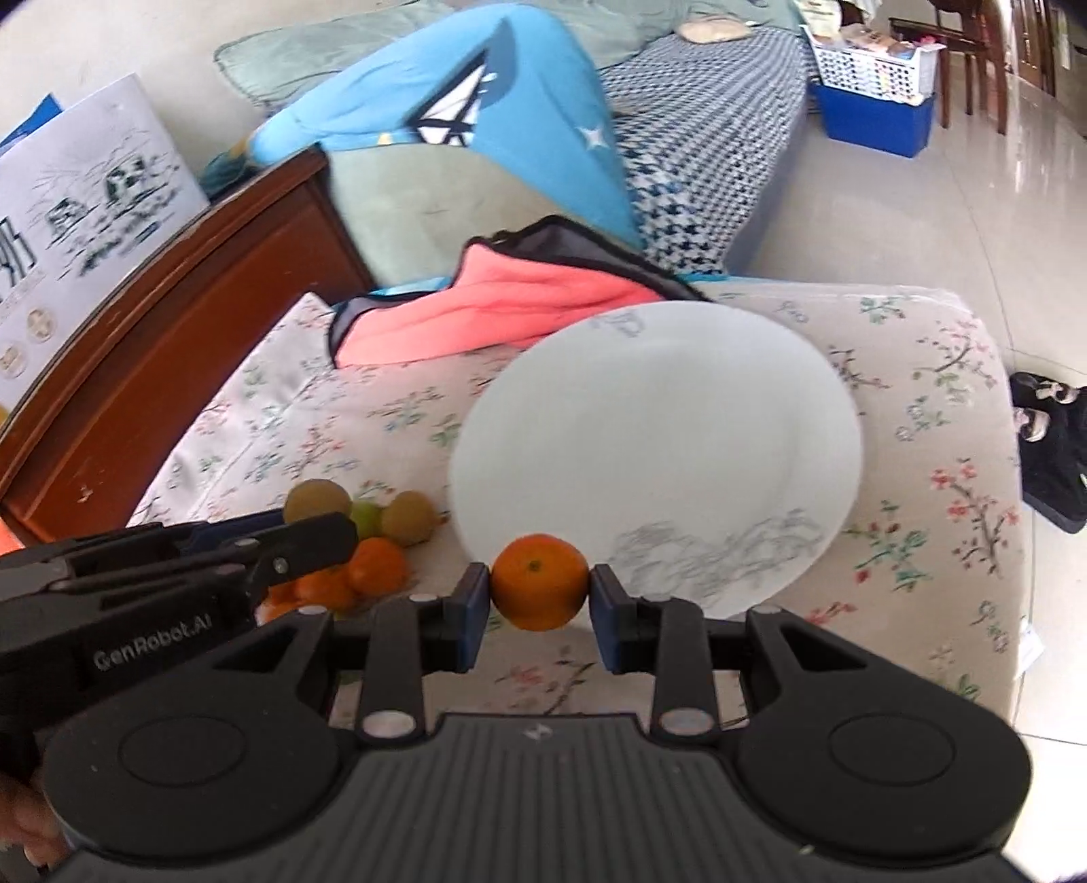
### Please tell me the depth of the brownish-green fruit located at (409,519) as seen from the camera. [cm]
The camera is separated from the brownish-green fruit located at (409,519) by 24.4 cm.

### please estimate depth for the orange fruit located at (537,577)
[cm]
The orange fruit located at (537,577) is at a depth of 12.8 cm.

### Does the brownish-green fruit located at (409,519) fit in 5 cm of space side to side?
yep

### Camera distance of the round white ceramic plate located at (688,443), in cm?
In camera coordinates, the round white ceramic plate located at (688,443) has a depth of 23.9 cm.

